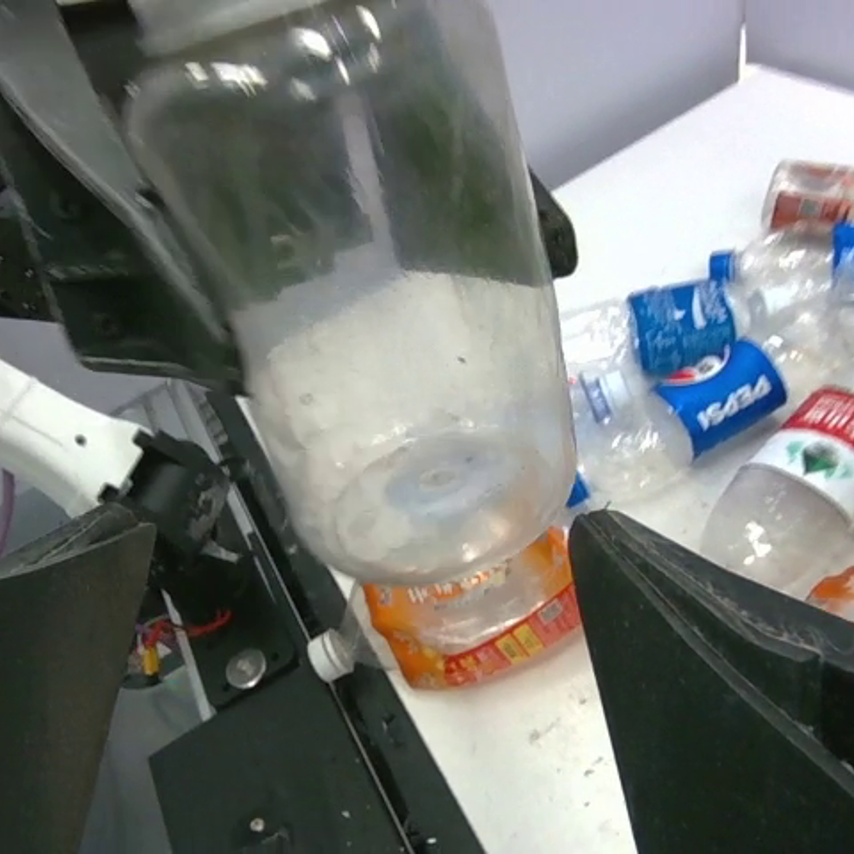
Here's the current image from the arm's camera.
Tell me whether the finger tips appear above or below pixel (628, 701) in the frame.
Above
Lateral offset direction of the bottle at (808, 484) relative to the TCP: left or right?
Right
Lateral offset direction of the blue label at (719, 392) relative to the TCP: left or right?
Right
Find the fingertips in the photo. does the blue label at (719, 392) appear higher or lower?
Higher
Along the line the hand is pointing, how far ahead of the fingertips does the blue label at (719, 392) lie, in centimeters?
Roughly 27.1 cm
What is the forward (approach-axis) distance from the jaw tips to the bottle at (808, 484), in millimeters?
Roughly 183 mm
